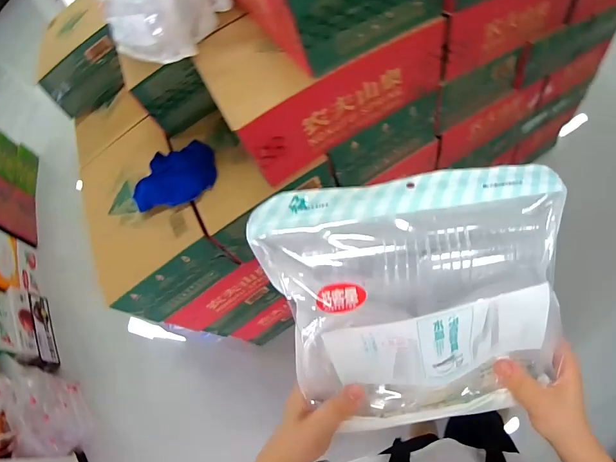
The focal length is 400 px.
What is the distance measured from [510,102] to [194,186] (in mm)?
807

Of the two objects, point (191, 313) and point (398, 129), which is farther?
point (191, 313)

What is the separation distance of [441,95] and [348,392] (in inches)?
25.53

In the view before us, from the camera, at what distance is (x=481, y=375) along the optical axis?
1.006 ft

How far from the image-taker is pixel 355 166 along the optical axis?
80.0cm

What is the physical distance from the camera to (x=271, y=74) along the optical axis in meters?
0.586

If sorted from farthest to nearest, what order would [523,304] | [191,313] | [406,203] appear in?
[191,313]
[406,203]
[523,304]

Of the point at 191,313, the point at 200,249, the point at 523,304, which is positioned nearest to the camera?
the point at 523,304

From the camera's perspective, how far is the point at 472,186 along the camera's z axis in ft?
1.041

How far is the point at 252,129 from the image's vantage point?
57.4 centimetres

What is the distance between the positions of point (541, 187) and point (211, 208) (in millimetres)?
583

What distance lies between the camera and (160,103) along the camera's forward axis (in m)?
0.729

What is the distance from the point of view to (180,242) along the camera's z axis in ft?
2.407

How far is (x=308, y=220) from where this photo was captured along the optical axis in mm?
328

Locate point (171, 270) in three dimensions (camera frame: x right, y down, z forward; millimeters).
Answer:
(-271, 76, 745)

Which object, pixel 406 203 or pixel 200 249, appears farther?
pixel 200 249

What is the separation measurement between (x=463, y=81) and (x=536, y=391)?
663mm

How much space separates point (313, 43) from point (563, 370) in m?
0.497

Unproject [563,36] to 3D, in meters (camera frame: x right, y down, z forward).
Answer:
(0.619, -0.506, 0.758)

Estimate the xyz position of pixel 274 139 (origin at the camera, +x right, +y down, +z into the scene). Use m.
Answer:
(-0.056, -0.143, 0.619)

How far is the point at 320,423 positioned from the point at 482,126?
889 mm

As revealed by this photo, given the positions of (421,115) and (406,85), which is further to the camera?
(421,115)

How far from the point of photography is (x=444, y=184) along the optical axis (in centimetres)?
32.4
